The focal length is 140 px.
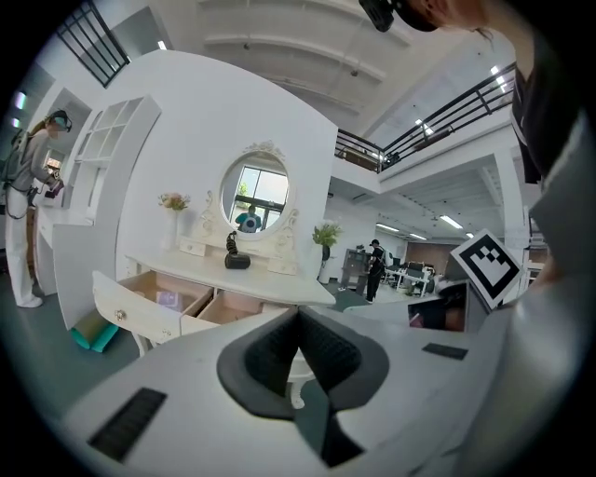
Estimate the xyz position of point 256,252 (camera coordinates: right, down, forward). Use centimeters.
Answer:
(-22.6, 10.0, 78.2)

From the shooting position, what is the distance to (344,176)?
102.47 inches

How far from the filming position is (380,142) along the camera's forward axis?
3.565 metres

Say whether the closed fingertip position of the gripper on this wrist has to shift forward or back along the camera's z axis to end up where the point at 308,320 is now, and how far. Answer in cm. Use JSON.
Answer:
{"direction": "back", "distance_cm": 2.1}

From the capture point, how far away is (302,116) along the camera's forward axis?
95.1cm

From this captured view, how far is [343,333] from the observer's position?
0.062 m

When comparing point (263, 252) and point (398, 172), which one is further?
point (398, 172)

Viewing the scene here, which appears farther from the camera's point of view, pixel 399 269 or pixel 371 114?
pixel 399 269

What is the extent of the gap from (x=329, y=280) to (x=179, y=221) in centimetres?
364.2

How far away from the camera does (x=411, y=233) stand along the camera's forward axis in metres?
4.433

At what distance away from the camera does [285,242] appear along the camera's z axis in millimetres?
899

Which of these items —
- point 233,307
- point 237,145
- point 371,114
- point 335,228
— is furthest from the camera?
point 371,114

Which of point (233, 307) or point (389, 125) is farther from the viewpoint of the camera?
point (389, 125)

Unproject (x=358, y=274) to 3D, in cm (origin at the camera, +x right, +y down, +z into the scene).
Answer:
(178.4, 110.9, 372.0)

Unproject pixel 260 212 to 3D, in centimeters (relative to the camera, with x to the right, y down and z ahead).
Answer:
(-23.9, -15.0, 91.4)

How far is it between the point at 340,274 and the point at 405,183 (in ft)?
8.983

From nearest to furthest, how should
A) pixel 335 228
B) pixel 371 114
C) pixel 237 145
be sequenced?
pixel 335 228
pixel 237 145
pixel 371 114

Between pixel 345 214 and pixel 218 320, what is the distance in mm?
3873

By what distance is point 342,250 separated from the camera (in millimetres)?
3776

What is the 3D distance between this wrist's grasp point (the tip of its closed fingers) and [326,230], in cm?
59.1

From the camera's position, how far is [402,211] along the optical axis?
3569mm

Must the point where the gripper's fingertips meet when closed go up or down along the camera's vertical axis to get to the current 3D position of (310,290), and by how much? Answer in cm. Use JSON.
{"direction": "down", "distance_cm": 19.5}

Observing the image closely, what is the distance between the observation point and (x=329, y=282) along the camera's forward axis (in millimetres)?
3656

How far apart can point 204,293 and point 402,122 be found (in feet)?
18.249

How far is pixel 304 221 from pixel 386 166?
10.981 feet

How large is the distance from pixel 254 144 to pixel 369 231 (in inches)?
158.16

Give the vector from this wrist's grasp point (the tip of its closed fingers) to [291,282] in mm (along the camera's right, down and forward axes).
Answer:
(-28, 178, 556)
